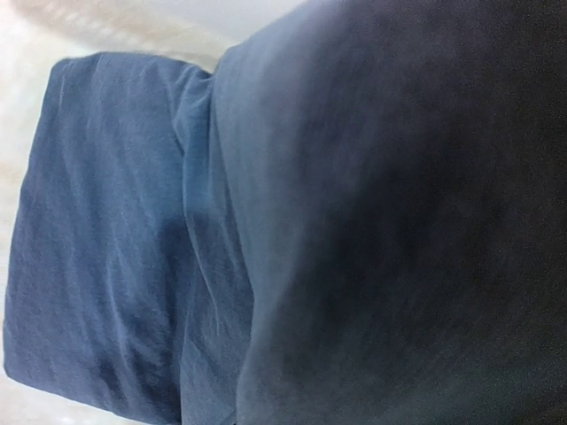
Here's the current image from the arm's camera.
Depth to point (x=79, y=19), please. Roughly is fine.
Around 164 mm
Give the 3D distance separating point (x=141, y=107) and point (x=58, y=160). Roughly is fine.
Around 62 mm
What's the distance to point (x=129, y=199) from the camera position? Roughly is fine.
Around 143 mm
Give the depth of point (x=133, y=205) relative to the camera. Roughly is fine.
Around 143 mm
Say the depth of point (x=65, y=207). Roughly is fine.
Around 141 mm
